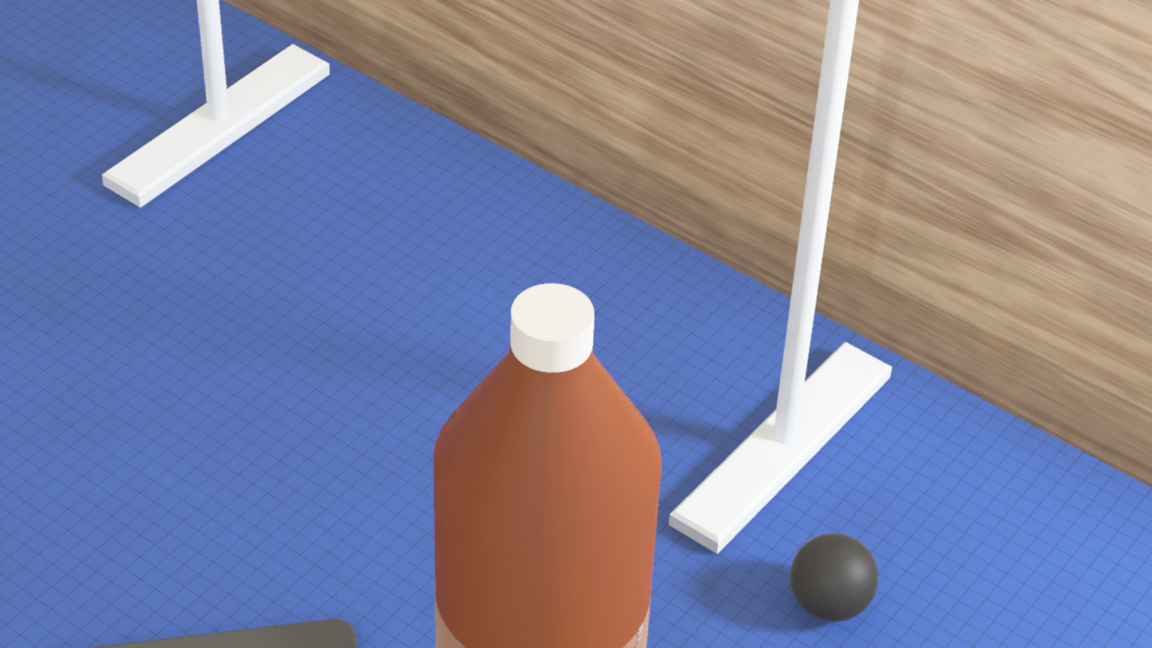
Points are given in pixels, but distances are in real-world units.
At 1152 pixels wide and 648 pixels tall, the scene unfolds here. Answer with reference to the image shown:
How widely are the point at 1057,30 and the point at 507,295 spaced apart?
12.99 inches

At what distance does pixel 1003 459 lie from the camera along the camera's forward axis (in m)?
1.24

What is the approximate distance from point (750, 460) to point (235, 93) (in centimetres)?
41.0

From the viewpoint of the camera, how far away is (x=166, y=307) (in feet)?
4.26

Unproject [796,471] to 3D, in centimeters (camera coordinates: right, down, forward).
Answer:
(11.3, 7.6, 122.2)

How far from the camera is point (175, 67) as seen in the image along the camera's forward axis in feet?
4.76

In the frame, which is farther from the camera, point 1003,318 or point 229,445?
point 1003,318

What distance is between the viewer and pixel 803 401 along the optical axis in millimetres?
1247

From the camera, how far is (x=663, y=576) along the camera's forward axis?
117.4 cm

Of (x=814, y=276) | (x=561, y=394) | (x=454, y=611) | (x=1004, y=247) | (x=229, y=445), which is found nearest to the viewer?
(x=561, y=394)

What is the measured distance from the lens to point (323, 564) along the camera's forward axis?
1.17 meters

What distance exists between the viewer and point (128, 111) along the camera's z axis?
141.9 centimetres

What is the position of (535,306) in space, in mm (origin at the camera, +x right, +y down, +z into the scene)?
(-15, -6, 860)

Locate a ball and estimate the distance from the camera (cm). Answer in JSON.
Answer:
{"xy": [833, 577], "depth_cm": 112.9}

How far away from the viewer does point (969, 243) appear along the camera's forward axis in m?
1.34

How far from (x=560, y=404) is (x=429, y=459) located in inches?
14.48

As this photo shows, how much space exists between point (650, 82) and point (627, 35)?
1.26 inches

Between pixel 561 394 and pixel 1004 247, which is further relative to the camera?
pixel 1004 247
